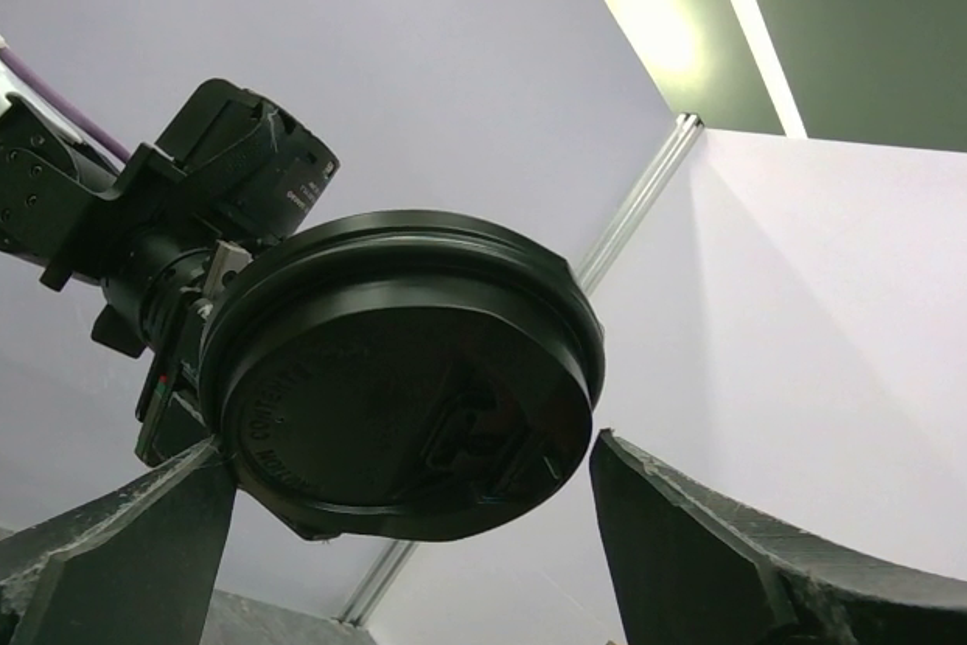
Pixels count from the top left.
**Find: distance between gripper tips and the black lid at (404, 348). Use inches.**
My estimate: 1.2in.

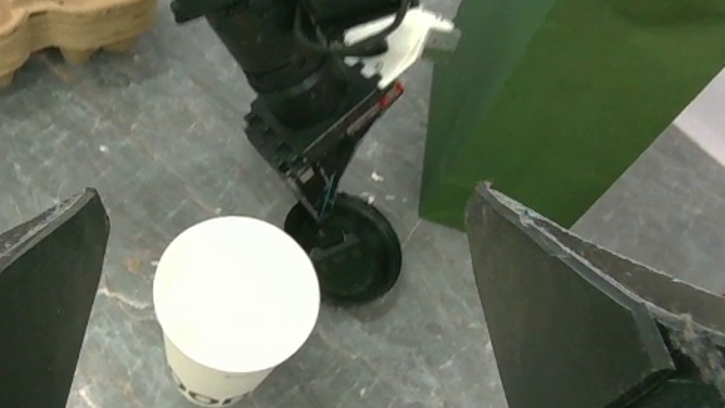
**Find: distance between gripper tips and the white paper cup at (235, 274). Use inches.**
My estimate: 8.5in.

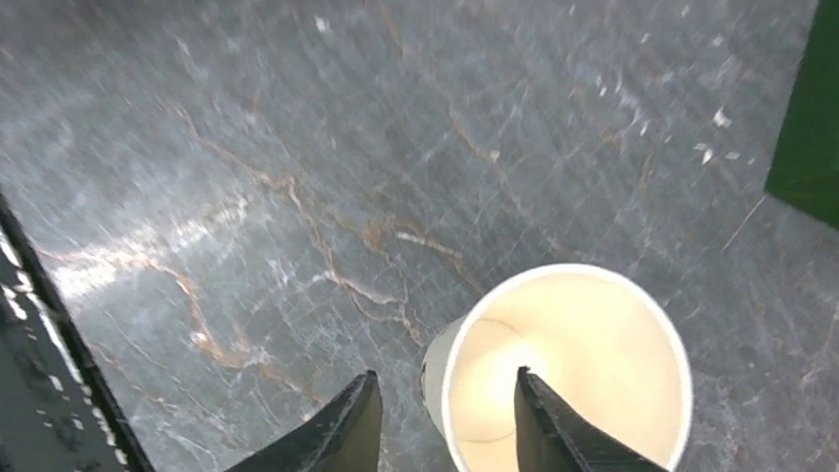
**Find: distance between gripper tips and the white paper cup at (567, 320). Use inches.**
My estimate: 4.4in.

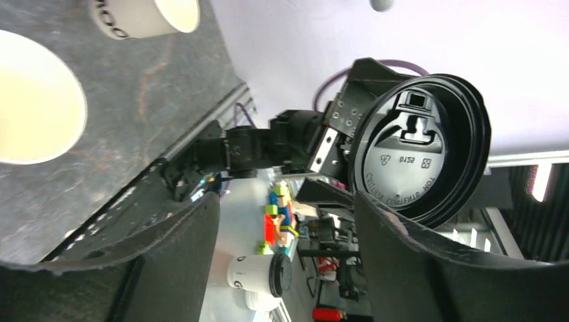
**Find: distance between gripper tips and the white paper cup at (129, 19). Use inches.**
My estimate: 13.6in.

